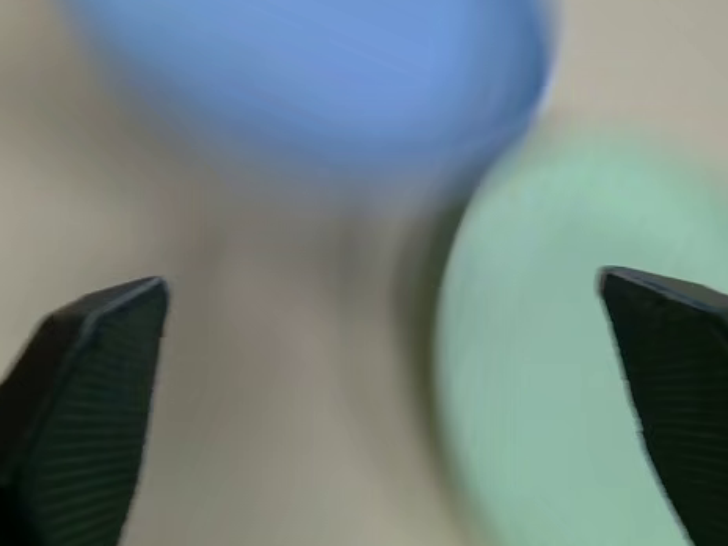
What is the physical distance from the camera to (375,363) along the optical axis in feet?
0.624

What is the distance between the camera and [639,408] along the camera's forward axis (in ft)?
0.309

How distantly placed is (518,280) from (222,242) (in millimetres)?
105

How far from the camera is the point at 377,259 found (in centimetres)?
20.3

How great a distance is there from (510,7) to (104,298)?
0.233 meters

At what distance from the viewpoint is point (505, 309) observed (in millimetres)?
215

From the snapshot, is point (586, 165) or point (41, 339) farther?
point (586, 165)

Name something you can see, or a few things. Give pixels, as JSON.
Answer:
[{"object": "green plate", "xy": [596, 405]}]

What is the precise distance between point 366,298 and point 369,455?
0.048 meters

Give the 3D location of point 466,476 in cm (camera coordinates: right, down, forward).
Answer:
(3.1, 6.2, 19.1)

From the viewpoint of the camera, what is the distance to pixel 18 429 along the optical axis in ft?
0.191

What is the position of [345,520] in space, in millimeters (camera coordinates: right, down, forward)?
(-5, 67, 169)

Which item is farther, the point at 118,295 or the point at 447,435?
the point at 447,435

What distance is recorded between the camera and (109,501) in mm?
75

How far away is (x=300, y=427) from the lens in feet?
0.562

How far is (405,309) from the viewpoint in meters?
0.201

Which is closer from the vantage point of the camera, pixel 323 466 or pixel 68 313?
pixel 68 313
